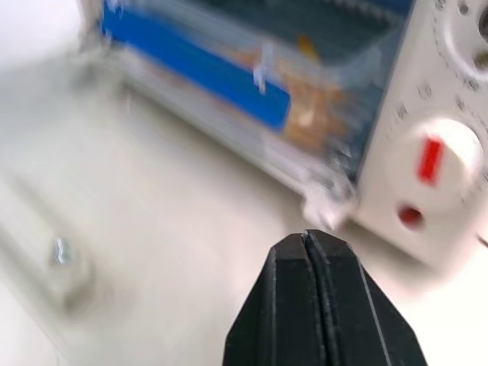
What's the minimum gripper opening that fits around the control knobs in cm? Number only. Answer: 4.1
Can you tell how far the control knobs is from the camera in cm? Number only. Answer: 16.5
